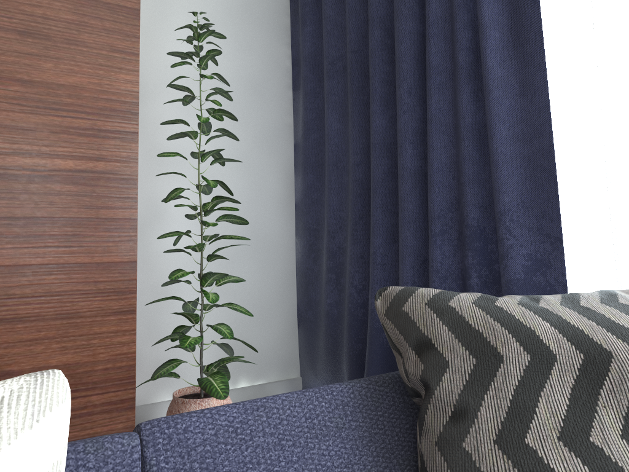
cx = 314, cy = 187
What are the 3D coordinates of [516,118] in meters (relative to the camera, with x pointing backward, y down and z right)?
(-1.91, -0.24, 0.71)

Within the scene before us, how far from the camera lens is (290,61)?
10.5 feet

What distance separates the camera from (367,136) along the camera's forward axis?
2617 millimetres

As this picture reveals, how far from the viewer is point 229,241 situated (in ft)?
9.37

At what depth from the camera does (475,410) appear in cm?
75

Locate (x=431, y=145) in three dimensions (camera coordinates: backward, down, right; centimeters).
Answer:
(-217, -17, 47)

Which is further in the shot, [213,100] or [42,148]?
[213,100]

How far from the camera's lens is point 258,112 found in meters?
3.03

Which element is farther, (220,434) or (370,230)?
(370,230)

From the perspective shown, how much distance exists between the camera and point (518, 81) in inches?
75.6

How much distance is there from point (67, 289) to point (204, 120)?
2.98 ft

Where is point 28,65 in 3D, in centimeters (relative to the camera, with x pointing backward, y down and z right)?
(-146, -33, -77)

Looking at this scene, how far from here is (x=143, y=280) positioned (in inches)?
102

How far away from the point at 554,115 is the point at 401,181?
662 millimetres

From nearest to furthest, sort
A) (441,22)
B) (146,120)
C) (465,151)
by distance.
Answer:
1. (465,151)
2. (441,22)
3. (146,120)

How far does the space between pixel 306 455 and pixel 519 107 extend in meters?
1.52

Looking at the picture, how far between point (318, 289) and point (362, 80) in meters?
1.12

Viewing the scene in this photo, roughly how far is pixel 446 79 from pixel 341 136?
73 centimetres

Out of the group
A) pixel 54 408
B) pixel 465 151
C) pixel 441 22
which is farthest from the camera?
pixel 441 22

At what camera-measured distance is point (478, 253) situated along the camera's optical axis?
2017mm

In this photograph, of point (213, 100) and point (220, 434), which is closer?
point (220, 434)

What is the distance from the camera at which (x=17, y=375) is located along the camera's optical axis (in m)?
1.37

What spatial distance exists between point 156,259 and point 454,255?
142cm
